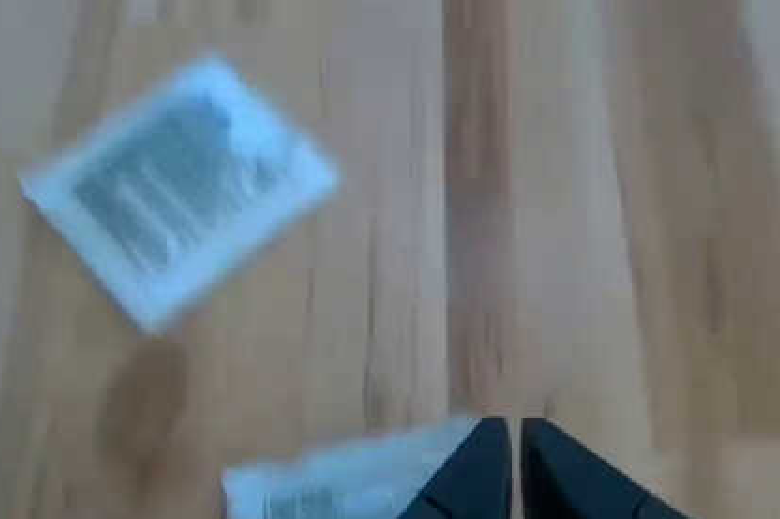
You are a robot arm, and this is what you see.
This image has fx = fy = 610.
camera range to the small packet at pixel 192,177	15 cm
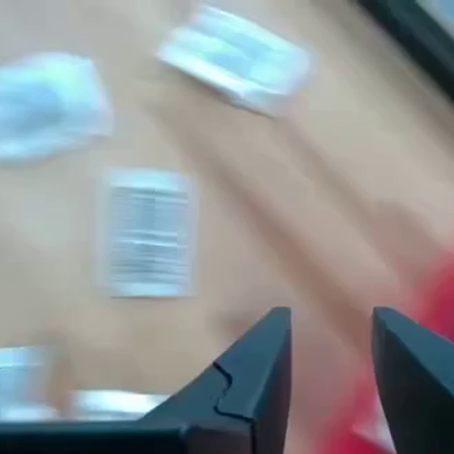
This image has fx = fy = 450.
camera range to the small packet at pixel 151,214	21 cm
